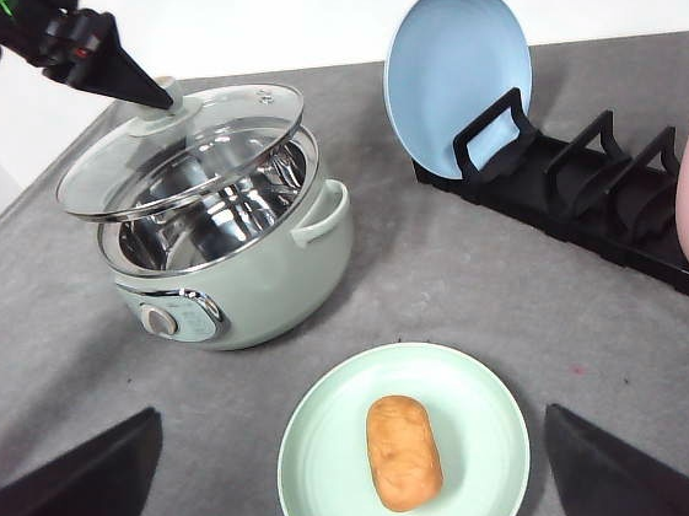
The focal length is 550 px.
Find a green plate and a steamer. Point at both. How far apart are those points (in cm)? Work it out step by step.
Green plate: at (471, 390), depth ≈ 47.1 cm
Steamer: at (240, 261), depth ≈ 48.1 cm
Gap in the image plane ≈ 22.6 cm
Depth gap = 48.1 − 47.1 = 1.0 cm
Total distance = √(gap in the image plane² + depth gap²) = √(22.6² + 1.0²) = 22.6 cm
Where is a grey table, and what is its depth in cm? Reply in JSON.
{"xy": [466, 269], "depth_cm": 57.0}
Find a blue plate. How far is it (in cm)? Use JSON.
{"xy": [453, 65], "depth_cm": 61.6}
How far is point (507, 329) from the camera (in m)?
0.51
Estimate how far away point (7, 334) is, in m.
0.72
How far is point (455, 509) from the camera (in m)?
0.42
